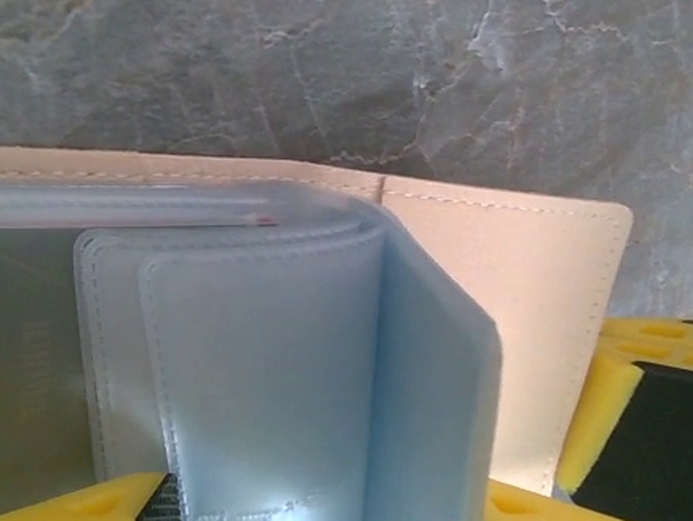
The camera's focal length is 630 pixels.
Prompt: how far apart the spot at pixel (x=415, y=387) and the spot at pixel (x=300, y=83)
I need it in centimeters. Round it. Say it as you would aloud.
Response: Six centimetres.

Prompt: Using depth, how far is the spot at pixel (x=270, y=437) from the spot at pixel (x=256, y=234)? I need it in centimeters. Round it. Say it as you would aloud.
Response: Three centimetres.

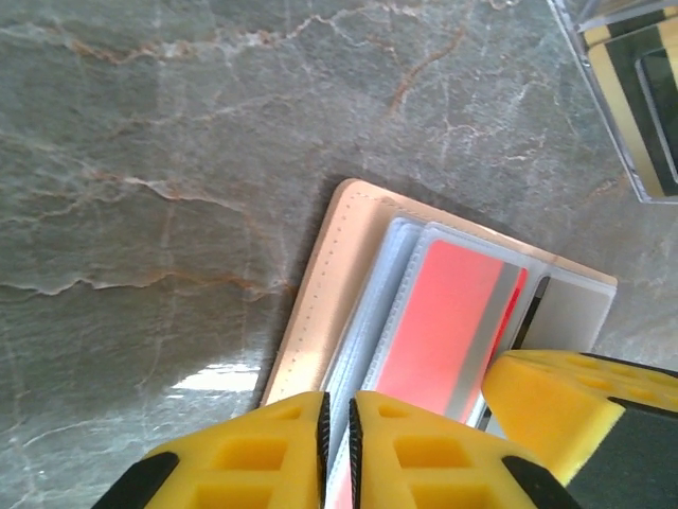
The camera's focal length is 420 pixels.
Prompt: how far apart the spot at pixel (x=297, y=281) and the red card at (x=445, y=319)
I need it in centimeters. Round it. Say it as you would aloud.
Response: Five centimetres.

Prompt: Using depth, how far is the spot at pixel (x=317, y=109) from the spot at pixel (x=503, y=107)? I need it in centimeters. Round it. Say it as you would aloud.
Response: Six centimetres.

